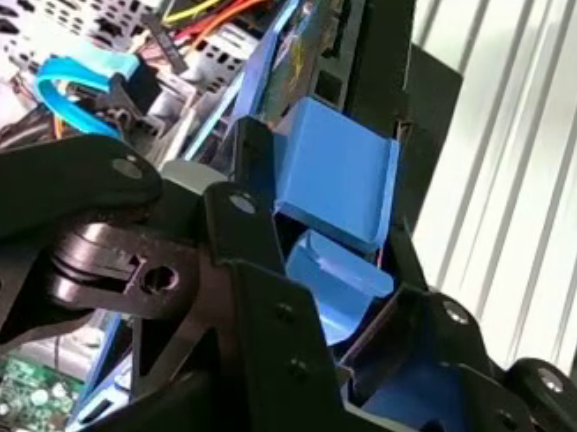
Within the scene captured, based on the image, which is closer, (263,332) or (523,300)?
(263,332)

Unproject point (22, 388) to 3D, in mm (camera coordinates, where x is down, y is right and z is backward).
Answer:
(93, -143, -365)

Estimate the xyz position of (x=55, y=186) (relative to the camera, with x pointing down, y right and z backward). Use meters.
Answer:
(-0.004, -0.033, -0.098)

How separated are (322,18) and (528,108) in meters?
0.446

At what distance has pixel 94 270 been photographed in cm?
10.7

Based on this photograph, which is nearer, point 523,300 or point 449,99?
point 449,99

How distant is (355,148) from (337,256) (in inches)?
1.23

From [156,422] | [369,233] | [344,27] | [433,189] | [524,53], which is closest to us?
[156,422]

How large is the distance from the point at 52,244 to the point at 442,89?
24.9 centimetres

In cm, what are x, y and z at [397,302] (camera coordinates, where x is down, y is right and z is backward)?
(1.7, 2.1, -13.7)

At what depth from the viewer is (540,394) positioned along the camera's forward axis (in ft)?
0.377

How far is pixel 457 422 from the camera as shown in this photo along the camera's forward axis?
0.316 ft

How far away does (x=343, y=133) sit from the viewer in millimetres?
158

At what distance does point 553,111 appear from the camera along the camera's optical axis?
0.601 meters

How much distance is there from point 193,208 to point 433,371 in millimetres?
48

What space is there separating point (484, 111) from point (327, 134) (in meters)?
0.443

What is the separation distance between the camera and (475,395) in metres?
0.099

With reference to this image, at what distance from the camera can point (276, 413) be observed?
0.074 m

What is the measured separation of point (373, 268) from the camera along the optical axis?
0.140 m

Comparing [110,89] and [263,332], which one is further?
[110,89]

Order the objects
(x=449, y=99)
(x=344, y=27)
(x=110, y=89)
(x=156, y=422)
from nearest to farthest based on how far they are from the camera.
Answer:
1. (x=156, y=422)
2. (x=344, y=27)
3. (x=110, y=89)
4. (x=449, y=99)

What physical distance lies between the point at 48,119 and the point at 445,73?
0.190 meters

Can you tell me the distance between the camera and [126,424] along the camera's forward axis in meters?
0.072
